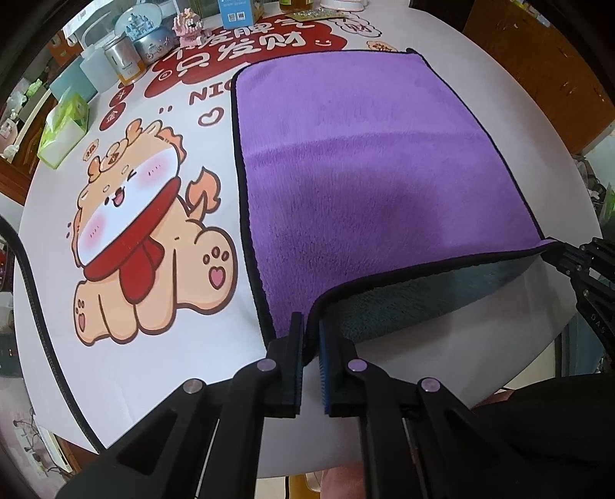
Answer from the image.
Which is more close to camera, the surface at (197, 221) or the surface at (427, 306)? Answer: the surface at (427, 306)
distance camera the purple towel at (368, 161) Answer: 18.1 cm
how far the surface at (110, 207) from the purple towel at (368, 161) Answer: 26.2 cm
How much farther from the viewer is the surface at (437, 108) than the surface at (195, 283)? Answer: 3.8 cm
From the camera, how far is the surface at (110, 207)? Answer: 18.3 cm
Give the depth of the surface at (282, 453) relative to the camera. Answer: 13.4 cm
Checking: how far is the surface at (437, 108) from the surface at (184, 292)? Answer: 32.2 cm
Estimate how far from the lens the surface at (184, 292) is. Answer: 16.3 cm
